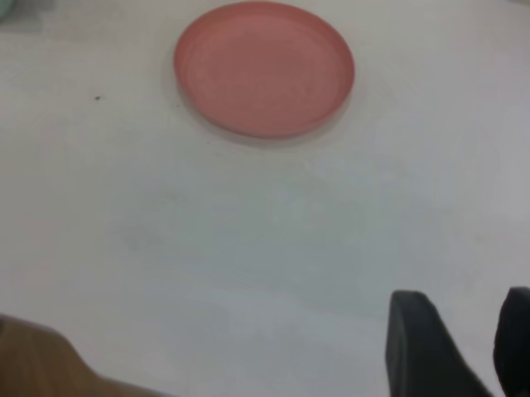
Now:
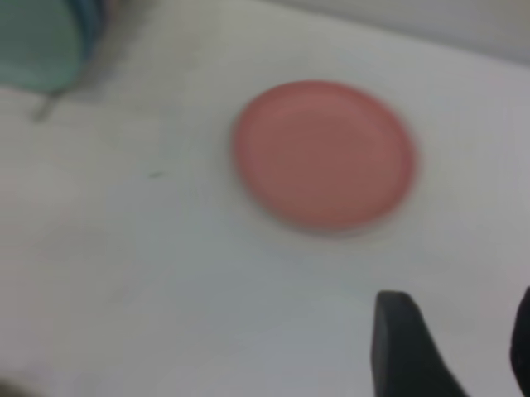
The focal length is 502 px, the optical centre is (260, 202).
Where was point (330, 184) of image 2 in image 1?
[269, 100]
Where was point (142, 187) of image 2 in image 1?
[83, 110]
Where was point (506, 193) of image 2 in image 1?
[429, 101]
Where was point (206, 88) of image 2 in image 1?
[141, 18]
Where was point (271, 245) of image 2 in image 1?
[216, 156]
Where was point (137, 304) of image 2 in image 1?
[86, 216]
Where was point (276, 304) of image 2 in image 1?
[224, 207]
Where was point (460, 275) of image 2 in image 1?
[391, 172]
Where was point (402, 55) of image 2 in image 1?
out of view
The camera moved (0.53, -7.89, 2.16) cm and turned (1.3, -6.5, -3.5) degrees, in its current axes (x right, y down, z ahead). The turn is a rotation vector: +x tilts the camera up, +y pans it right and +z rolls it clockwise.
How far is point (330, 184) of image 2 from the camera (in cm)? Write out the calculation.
In image 1: (269, 100)
Lens distortion: small
With the camera's turn undone = (269, 100) rotated by (-1.3, 6.5, 3.5) degrees = (332, 113)
Parallax in y = 113 − 184 = -71 px
Pixels from centre = 113 − 202 = -89 px
Depth = (focal length × move down − pixels from centre × move ahead) ÷ parallax = (502 × (-7.89) − (-89) × 2.16) ÷ (-71) = (-3960.78 − (-192.24)) ÷ (-71) = -3768.54 ÷ (-71) = 53.1 cm
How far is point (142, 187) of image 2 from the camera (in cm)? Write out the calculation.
In image 1: (83, 110)
Lens distortion: small
With the camera's turn undone = (83, 110) rotated by (-1.3, 6.5, 3.5) degrees = (151, 116)
Parallax in y = 116 − 187 = -71 px
Pixels from centre = 116 − 202 = -86 px
Depth = (focal length × move down − pixels from centre × move ahead) ÷ parallax = (502 × (-7.89) − (-86) × 2.16) ÷ (-71) = (-3960.78 − (-185.76)) ÷ (-71) = -3775.02 ÷ (-71) = 53.2 cm
